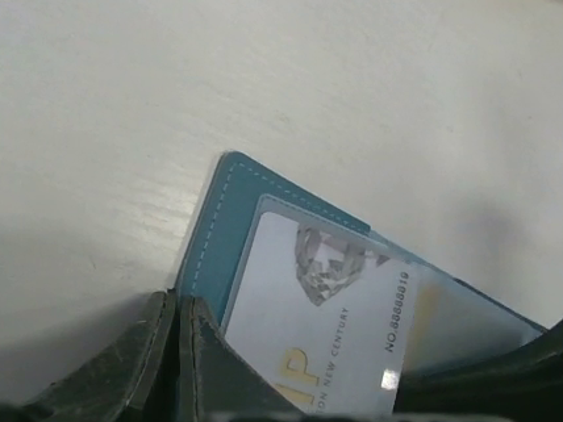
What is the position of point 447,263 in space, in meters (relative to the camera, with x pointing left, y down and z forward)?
(-0.068, 0.022, 0.248)

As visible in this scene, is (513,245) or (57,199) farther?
(513,245)

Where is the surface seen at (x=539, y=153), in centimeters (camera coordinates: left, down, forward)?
(-12.8, -2.8, 30.8)

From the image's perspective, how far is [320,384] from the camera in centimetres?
18.0

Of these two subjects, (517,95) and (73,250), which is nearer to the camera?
(73,250)

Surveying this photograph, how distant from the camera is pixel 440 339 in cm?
22.5

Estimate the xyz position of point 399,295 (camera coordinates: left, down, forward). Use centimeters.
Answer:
(-4.1, 3.0, 21.1)

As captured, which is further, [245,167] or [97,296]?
[245,167]

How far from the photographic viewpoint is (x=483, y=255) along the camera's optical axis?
269mm

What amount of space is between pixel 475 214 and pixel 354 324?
0.10 meters

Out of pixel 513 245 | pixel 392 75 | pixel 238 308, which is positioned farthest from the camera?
pixel 513 245

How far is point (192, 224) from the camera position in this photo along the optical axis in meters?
0.16

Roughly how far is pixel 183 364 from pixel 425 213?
161mm

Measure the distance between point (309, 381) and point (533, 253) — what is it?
175mm

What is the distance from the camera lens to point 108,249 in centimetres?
13.8

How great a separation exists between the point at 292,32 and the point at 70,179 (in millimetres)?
89

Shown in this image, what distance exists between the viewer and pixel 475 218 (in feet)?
0.86

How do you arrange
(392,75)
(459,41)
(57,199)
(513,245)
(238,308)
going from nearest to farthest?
(57,199)
(238,308)
(392,75)
(459,41)
(513,245)

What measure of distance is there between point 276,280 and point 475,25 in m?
0.16

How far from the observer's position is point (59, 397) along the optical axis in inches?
2.96

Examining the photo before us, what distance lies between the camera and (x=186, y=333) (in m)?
0.11

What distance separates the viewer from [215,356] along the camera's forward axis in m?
0.10

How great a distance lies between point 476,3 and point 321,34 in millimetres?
104
